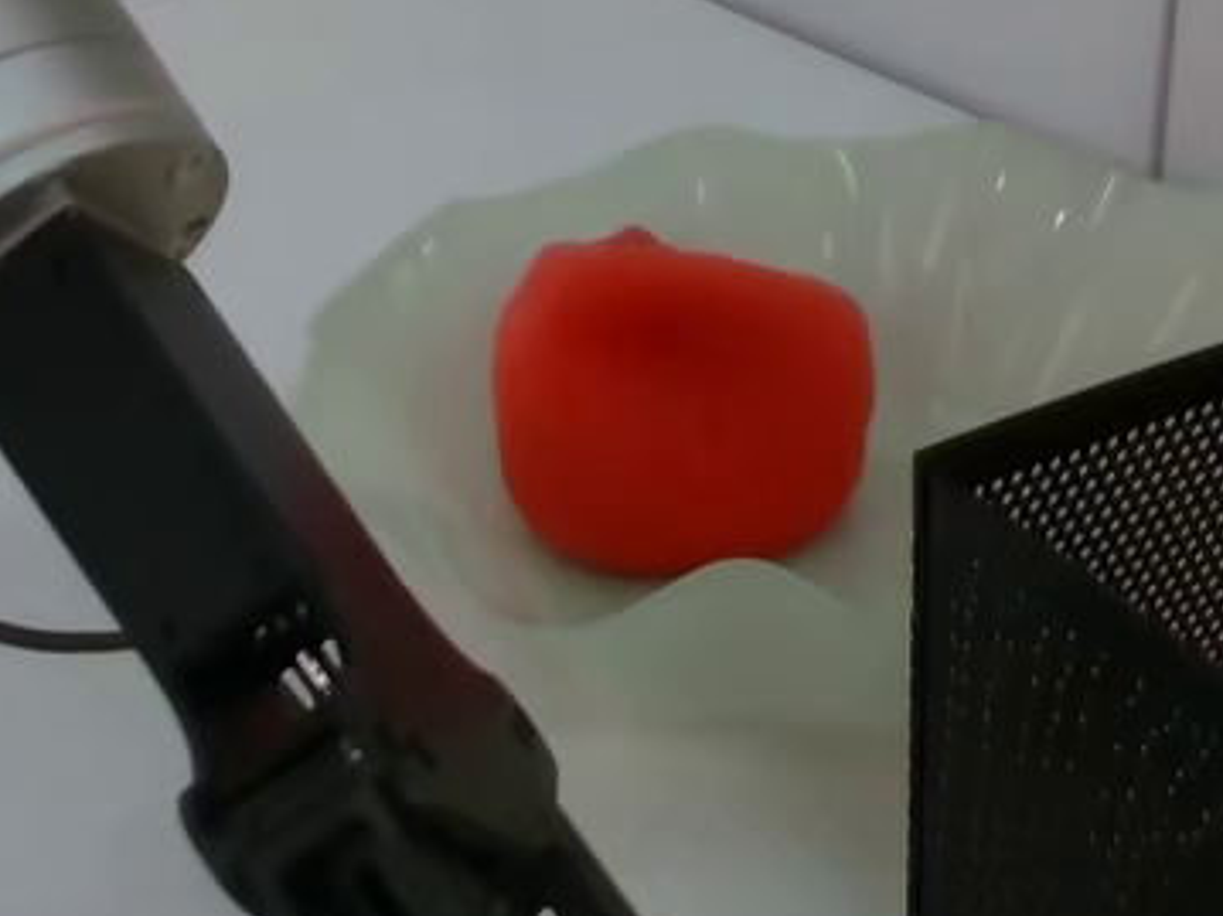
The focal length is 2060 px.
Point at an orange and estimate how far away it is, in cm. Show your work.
Position in the image: (686, 393)
Edges: (495, 405), (873, 405)
Span in the image = 873 - 495 = 378 px
Physical span ≈ 8.2 cm
Distance = focal length * physical span / span in the image = 2060 * 8.2 / 378 = 44.7 cm
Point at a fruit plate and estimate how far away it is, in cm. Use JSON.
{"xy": [1027, 206], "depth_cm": 50.0}
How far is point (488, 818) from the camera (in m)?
0.24
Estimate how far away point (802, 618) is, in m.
0.35
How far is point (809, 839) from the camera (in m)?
0.39
